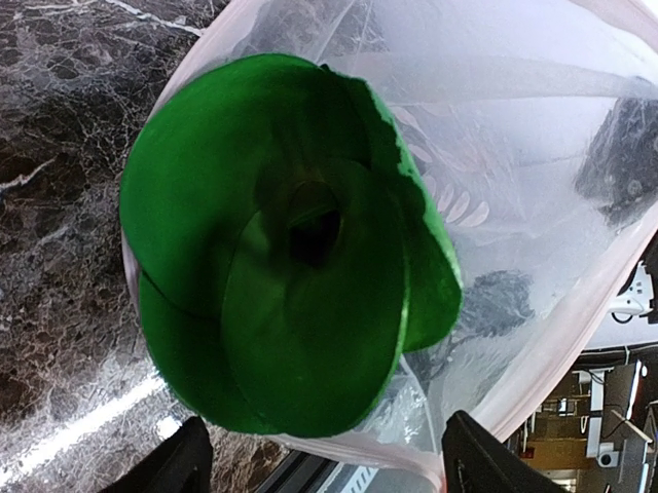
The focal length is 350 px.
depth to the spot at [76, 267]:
14.5 cm.
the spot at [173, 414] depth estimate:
17.4 cm.
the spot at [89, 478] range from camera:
12.5 cm.
